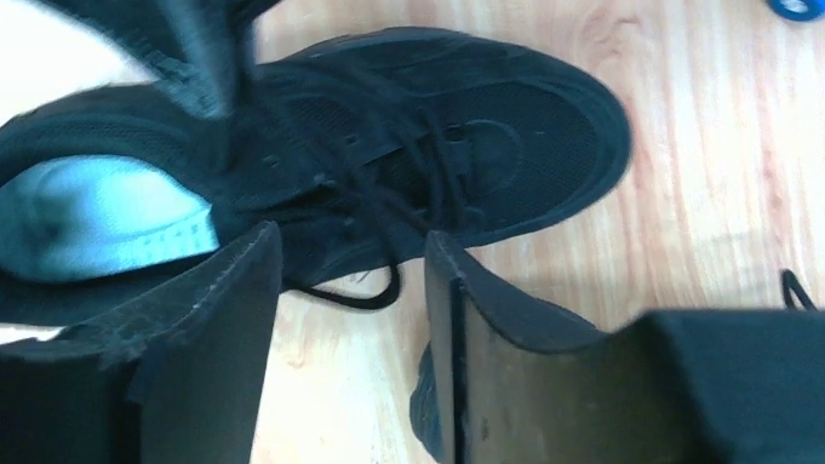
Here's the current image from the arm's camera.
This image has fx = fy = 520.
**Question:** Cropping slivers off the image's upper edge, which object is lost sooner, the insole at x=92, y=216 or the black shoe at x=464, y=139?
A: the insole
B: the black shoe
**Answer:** B

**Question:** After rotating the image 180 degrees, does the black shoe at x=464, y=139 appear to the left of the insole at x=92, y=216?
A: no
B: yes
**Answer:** B

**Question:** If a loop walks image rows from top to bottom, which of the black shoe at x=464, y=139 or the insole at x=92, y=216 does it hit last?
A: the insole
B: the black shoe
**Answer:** A

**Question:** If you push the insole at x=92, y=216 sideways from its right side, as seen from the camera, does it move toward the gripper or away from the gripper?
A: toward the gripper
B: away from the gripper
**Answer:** B

